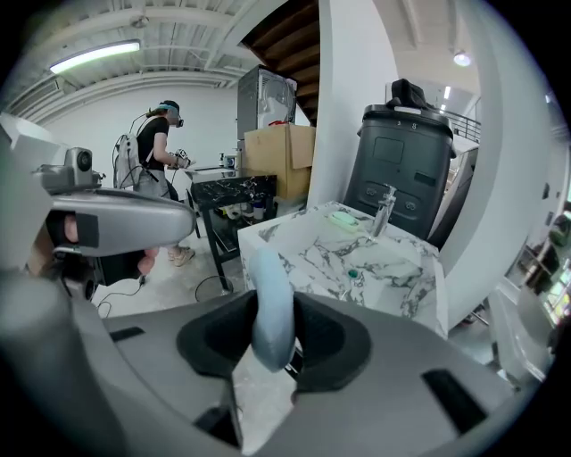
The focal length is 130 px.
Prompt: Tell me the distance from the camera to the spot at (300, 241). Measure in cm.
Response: 46.4 centimetres

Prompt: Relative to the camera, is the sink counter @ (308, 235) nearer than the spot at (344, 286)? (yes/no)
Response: no

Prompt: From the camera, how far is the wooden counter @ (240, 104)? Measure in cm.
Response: No wooden counter in view, so I can't say.

